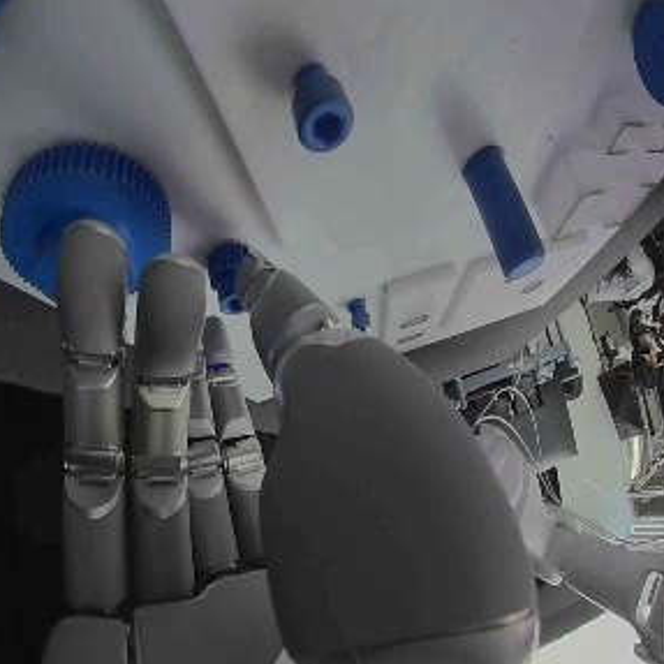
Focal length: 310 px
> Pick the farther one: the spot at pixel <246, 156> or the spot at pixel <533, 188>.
the spot at pixel <533, 188>
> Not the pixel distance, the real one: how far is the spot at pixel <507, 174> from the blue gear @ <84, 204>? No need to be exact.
0.14 metres
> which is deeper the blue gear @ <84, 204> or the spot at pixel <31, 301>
the spot at pixel <31, 301>
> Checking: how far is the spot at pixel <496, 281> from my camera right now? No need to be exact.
0.23 metres
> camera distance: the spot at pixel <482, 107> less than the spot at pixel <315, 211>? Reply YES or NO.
YES
